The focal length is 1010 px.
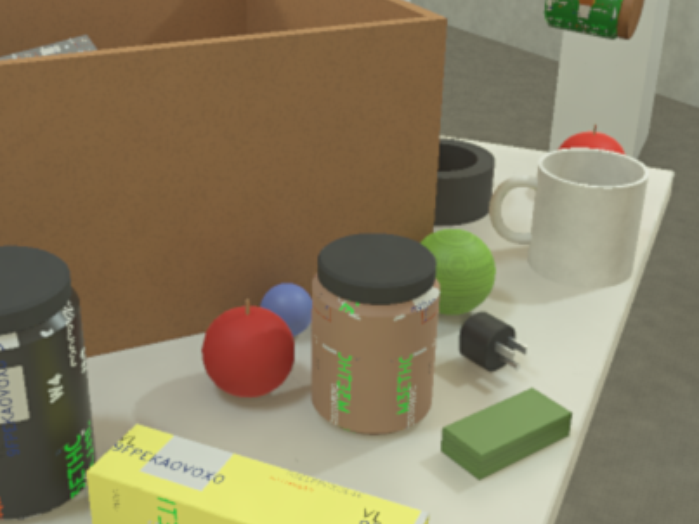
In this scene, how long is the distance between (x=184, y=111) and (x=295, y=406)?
0.212 metres

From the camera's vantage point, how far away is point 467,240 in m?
0.768

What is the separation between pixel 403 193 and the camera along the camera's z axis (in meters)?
0.789

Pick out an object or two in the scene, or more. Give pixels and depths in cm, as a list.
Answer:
- jar (373,332): 61.3 cm
- plug (489,342): 70.7 cm
- ball (462,269): 75.6 cm

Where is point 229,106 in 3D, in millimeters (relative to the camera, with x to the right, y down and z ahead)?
(-82, -107, 694)

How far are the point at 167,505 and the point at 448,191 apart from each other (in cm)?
47.6

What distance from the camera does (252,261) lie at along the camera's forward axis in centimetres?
75.4

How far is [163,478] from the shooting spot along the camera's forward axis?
1.796 ft

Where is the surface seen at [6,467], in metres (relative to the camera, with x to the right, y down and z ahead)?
(-0.188, 0.112, 0.548)

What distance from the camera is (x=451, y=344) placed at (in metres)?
0.757

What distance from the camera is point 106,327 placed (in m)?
0.723

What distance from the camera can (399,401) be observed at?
2.098ft

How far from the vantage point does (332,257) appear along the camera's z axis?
633mm
